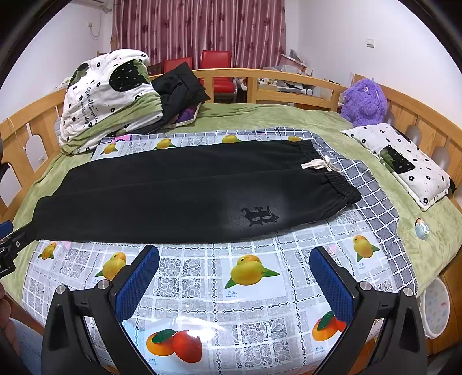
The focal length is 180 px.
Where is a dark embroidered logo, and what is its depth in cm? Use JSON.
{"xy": [260, 215], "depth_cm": 35.4}
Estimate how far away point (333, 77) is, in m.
1.269
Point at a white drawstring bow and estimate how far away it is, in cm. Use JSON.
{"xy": [319, 165], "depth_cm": 46.6}
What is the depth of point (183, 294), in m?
0.240
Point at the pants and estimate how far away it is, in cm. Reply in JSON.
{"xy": [179, 190], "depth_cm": 37.9}
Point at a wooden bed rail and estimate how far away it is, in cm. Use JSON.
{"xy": [274, 78], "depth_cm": 93.2}
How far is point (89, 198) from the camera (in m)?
0.356
